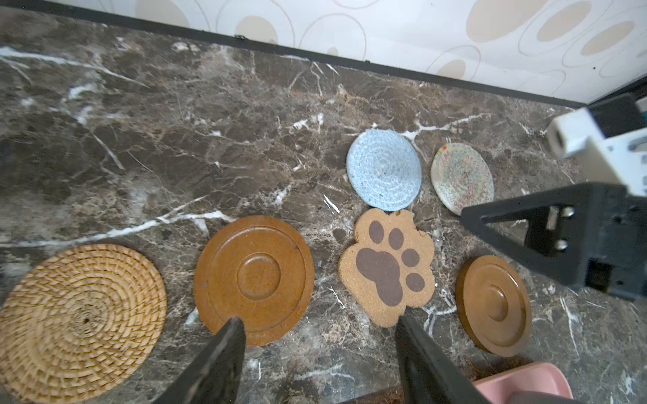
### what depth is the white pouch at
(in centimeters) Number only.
No white pouch in view

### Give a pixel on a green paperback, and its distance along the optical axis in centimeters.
No green paperback in view

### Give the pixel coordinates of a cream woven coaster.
(462, 182)

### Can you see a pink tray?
Yes

